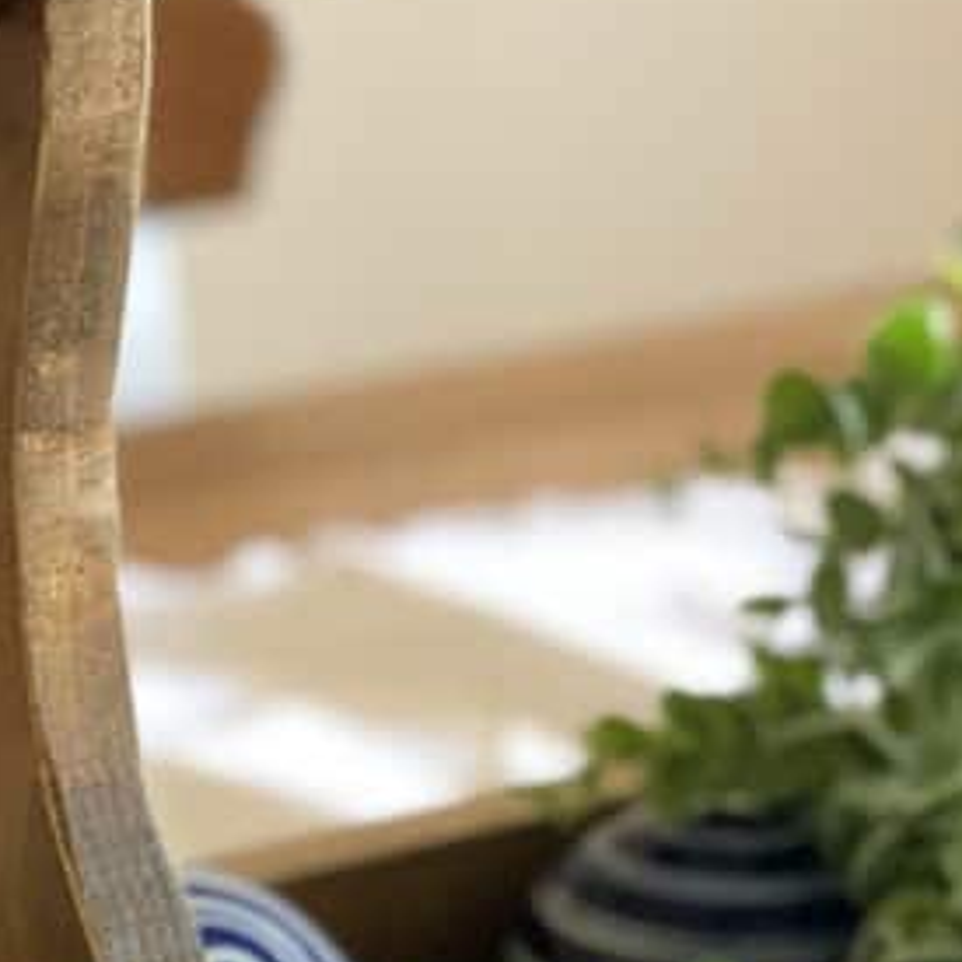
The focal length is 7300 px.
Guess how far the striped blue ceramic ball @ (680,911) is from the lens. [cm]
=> 130.2 centimeters.
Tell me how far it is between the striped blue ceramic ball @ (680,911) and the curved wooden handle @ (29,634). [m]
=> 0.231 meters.
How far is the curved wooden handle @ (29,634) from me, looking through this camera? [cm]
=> 110.9 centimeters.
